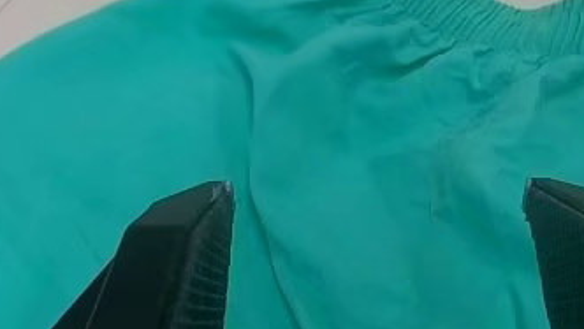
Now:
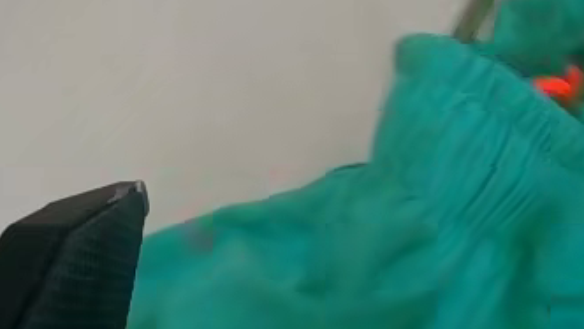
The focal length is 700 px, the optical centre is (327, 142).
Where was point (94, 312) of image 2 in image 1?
on the gripper
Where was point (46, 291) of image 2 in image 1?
on the gripper
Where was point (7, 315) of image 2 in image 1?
on the gripper
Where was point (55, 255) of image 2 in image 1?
on the gripper
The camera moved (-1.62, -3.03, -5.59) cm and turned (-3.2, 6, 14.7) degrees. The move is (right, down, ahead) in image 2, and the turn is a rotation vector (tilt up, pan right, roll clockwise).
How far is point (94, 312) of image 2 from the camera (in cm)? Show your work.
In image 1: it moves with the camera, so can't triangulate
Depth by eye: about 8.0 cm
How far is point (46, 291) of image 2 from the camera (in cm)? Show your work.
In image 1: it moves with the camera, so can't triangulate
Depth by eye: about 6.8 cm
